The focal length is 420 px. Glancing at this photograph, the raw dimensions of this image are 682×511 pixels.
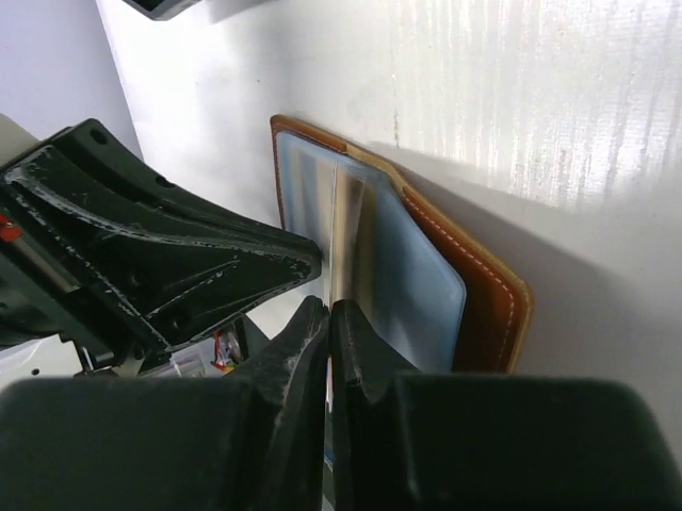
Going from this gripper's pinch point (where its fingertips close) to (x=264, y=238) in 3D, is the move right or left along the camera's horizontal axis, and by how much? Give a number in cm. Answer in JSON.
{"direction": "left", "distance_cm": 3.0}

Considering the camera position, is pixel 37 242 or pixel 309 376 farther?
pixel 37 242

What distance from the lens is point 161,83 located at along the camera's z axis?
38.8 centimetres

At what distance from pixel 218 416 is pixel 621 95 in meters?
0.10

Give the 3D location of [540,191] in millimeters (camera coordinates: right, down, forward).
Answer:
(51, -15, 105)

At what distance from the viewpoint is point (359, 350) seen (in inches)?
3.55

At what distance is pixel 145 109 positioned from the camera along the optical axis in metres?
0.49

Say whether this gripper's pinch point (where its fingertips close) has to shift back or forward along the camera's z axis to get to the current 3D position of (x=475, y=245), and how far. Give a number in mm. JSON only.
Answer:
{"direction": "back", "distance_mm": 33}

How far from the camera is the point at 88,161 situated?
168 mm

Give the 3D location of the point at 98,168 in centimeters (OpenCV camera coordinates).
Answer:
(-9.8, -3.4, 16.9)

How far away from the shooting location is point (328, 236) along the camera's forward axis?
0.602 feet

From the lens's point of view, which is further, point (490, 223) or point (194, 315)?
point (194, 315)

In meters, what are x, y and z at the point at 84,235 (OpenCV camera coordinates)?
(-0.103, -0.007, 0.168)

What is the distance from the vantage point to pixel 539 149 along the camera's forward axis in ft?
0.33

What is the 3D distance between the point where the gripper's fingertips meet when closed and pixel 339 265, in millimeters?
34

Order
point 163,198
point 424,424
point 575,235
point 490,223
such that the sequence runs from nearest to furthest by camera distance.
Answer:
point 424,424
point 575,235
point 490,223
point 163,198

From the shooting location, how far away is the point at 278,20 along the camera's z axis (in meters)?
0.18

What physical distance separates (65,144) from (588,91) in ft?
0.58

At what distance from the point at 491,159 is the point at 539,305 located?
0.04 meters

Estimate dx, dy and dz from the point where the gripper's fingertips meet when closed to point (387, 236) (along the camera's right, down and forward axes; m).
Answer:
(0.019, -0.024, -0.011)

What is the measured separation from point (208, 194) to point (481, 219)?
0.30 meters

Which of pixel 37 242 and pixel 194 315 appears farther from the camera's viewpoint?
pixel 194 315

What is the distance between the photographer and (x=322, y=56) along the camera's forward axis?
164 millimetres

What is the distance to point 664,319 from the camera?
90 mm

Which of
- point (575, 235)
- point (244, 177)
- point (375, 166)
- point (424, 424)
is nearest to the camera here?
point (424, 424)

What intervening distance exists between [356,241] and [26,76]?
0.65 meters
